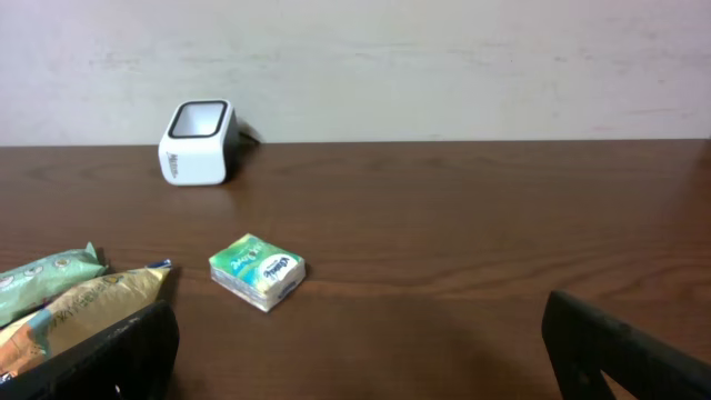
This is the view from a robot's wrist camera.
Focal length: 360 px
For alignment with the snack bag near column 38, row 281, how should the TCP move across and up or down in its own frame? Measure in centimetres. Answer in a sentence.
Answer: To line the gripper up with the snack bag near column 38, row 281 in its own frame, it should move 26.1 cm to the left and 11.4 cm down.
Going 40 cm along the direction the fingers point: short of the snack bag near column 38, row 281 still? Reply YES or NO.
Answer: NO.
